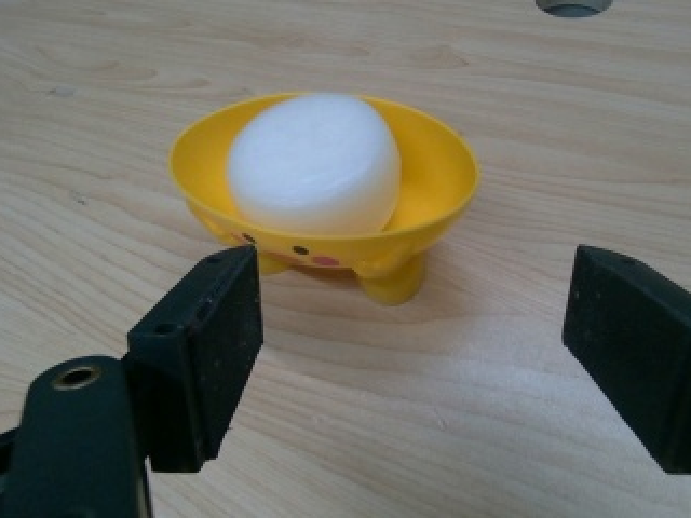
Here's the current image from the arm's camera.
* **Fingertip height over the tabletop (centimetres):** 8.0
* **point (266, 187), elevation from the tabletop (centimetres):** 6.2
